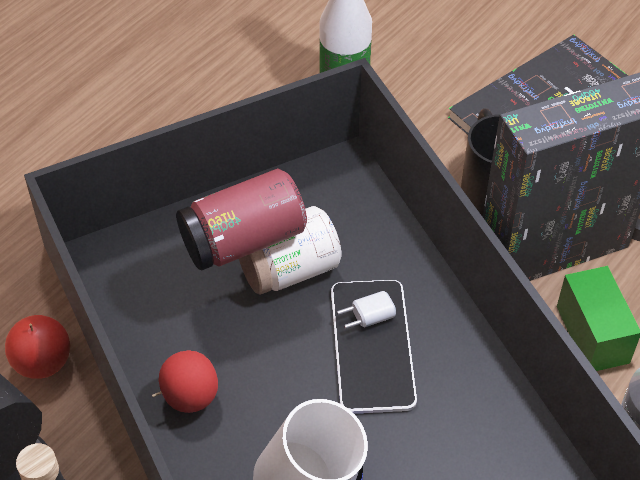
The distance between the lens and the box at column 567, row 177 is 1.22 m.
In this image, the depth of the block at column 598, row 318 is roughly 1.24 m.
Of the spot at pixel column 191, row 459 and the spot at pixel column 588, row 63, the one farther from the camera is the spot at pixel column 588, row 63.
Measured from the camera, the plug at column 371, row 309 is 1.28 m away.
